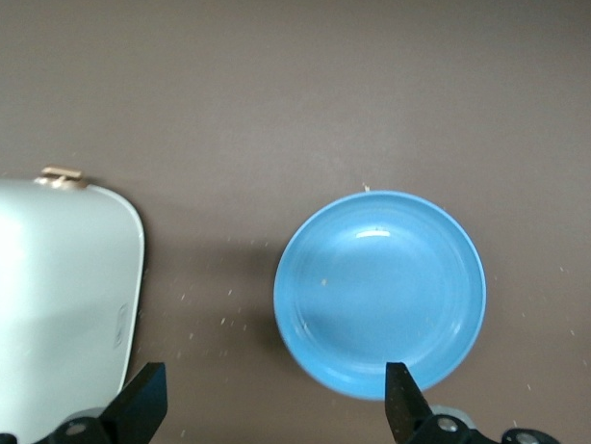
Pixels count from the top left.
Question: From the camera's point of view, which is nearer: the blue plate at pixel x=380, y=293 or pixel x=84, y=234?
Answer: Looks like pixel x=84, y=234.

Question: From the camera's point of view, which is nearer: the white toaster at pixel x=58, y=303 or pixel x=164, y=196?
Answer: Looks like the white toaster at pixel x=58, y=303.

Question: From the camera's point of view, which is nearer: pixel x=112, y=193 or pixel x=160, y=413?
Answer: Looks like pixel x=160, y=413.

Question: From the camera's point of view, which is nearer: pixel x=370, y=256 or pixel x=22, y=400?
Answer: Looks like pixel x=22, y=400.

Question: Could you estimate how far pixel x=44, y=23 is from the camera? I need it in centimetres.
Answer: It's 36.1 cm away.

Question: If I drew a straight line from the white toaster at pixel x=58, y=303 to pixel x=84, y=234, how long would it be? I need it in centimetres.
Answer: They're about 5.2 cm apart.

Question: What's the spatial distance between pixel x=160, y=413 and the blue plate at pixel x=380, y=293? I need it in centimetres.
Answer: That's roughly 25.9 cm.

